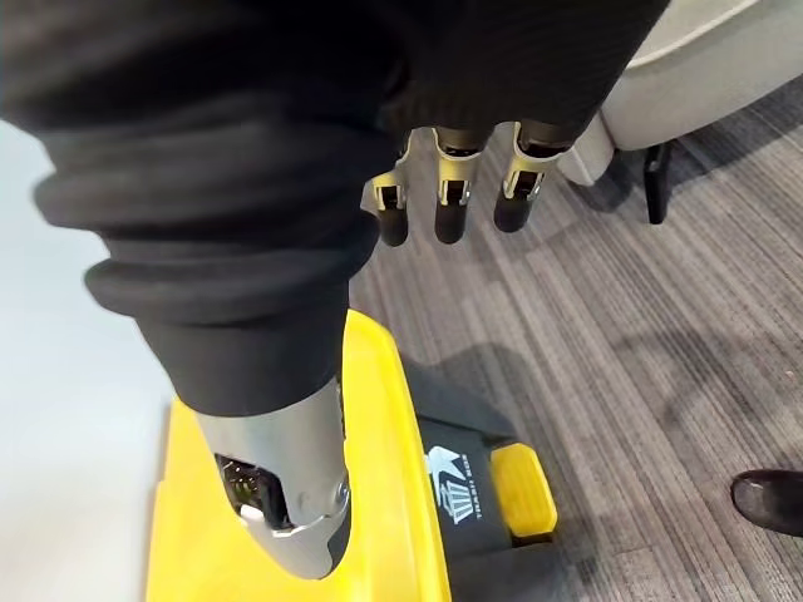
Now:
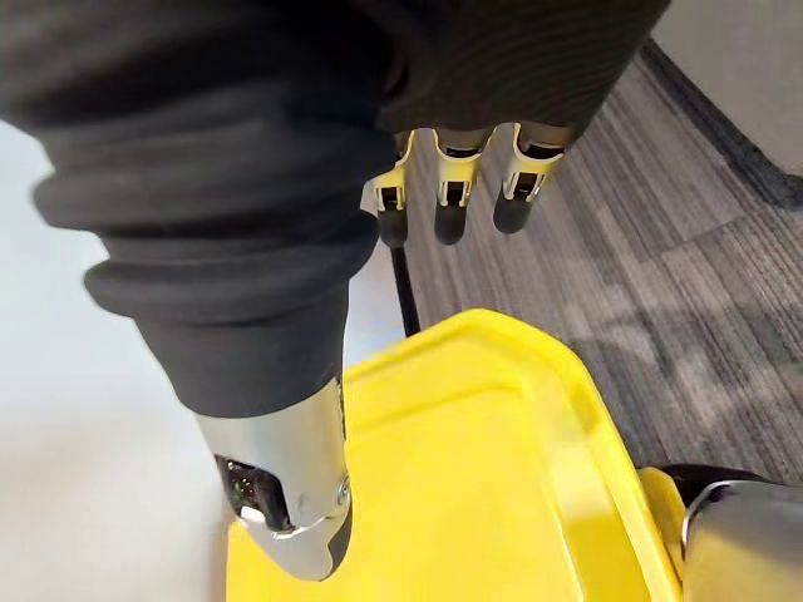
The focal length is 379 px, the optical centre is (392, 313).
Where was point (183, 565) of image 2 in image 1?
[132, 497]
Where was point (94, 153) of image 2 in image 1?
on the gripper
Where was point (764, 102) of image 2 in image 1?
hidden
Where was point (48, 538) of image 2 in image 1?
[25, 468]
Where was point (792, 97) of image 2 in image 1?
hidden
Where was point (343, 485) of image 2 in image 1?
on the gripper
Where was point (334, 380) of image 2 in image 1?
on the gripper
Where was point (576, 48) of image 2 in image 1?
on the gripper
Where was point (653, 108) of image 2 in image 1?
hidden
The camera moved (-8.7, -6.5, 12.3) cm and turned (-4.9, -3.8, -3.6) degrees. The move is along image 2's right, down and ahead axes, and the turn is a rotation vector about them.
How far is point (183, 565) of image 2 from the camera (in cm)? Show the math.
In image 1: (132, 497)
Lens distortion: small
With the camera's turn undone = (132, 497) rotated by (4.9, 3.8, 3.6) degrees = (166, 437)
Disparity in y = 437 - 565 = -128 px
Pixels from centre = 437 - 313 = 124 px
Depth = (focal length * move down - pixels from centre * move ahead) / disparity = (379 * (-6.5) - 124 * 12.3) / (-128) = (-2463.5 - 1525.2) / (-128) = -3988.7 / (-128) = 31.2 cm
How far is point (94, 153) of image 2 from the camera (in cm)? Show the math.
In image 1: it moves with the camera, so can't triangulate
Estimated depth ≈ 4.3 cm
